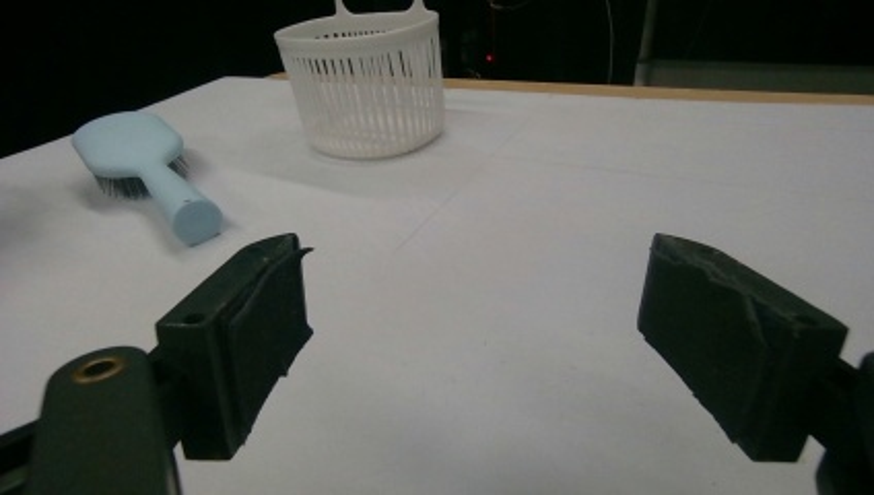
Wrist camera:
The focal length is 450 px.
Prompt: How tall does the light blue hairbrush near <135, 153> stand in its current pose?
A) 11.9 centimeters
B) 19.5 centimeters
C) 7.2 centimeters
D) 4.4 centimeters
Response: D

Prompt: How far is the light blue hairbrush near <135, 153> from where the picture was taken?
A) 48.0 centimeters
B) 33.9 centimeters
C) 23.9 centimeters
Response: B

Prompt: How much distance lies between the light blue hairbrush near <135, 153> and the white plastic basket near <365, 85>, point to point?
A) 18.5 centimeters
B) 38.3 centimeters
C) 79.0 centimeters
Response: A

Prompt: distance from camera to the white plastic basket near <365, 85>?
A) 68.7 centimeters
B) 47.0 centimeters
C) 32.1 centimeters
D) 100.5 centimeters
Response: C

